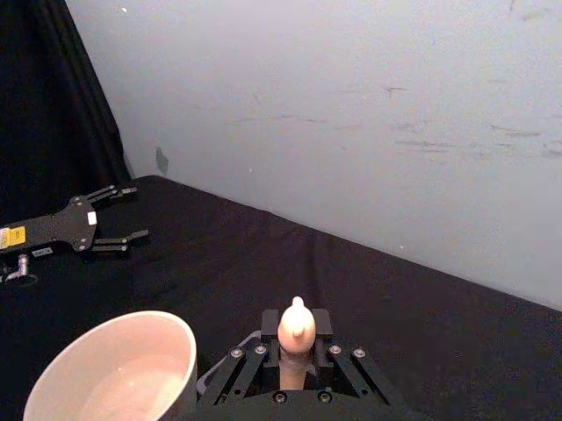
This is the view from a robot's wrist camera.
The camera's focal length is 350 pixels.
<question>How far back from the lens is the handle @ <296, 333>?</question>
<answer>13.7 centimetres.</answer>
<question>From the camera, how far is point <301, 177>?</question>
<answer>53.5 centimetres.</answer>
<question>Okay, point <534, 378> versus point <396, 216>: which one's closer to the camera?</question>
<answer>Point <534, 378>.</answer>
